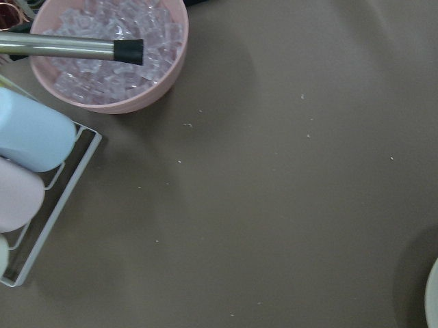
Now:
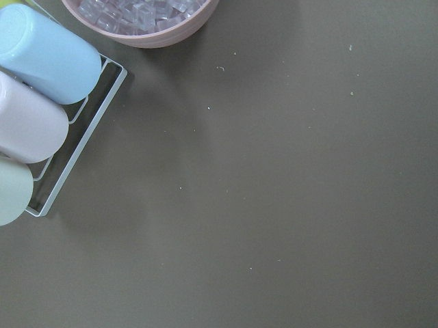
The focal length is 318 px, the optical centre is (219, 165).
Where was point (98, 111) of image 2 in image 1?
[74, 175]
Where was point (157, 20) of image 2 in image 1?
[127, 89]
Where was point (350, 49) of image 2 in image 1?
[302, 98]
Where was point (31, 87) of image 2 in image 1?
[8, 159]
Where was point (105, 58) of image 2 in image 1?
[79, 126]
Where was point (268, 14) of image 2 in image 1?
[226, 74]
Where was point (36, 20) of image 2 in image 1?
[14, 99]
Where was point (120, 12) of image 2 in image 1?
[93, 85]
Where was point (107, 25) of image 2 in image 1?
[81, 97]
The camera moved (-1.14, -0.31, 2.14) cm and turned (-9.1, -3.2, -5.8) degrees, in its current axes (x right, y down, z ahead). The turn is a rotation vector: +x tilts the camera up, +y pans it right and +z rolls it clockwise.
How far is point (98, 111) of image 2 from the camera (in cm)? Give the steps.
In image 1: (74, 175)
Lens distortion: small
Corrected for the turn = (74, 175) rotated by (9.1, 3.2, 5.8) degrees = (96, 111)
Shift in x = 96 - 98 = -2 px, too small to triangulate
Depth by eye ~ 41.9 cm
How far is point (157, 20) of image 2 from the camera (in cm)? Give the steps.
In image 1: (127, 89)
Lens distortion: small
Corrected for the turn = (127, 89) rotated by (9.1, 3.2, 5.8) degrees = (153, 26)
Shift in y = 26 - 20 = 6 px, too small to triangulate
Depth by eye ~ 38.0 cm
